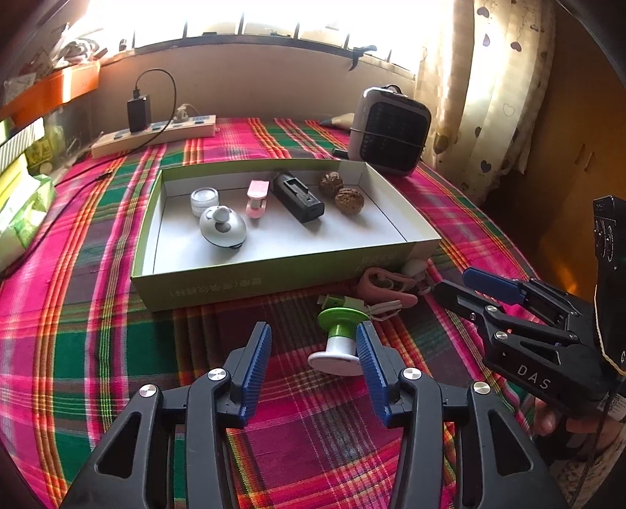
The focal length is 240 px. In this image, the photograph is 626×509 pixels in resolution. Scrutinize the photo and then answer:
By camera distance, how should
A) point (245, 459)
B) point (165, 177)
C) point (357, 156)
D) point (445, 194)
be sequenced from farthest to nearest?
point (445, 194), point (357, 156), point (165, 177), point (245, 459)

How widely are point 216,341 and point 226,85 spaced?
0.590m

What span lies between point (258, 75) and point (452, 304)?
2.033ft

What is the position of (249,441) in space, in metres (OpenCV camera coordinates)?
(-0.034, 0.092, 0.101)

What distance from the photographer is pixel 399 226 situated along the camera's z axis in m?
0.245

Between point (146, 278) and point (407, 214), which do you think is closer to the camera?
point (146, 278)

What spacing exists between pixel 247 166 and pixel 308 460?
0.255 m

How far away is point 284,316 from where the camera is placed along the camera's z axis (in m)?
0.158

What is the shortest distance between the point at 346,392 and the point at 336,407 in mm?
11

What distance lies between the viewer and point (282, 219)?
0.732 feet

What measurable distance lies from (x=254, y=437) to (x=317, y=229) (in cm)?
17.8

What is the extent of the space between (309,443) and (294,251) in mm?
143

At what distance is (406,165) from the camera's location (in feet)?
1.091

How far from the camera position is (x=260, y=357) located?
9.4 cm

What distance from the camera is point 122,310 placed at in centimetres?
13.0

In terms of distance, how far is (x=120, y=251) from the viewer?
0.531 feet

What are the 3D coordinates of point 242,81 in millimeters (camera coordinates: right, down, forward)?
(-171, -450, 442)

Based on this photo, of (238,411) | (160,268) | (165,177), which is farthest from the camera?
(165,177)

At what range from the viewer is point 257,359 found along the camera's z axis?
9.0 centimetres

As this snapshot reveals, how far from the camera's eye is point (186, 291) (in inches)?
5.20

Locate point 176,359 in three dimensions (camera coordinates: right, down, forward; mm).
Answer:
(-83, 56, 122)

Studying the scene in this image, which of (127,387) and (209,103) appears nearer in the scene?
(127,387)

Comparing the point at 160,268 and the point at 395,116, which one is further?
the point at 395,116
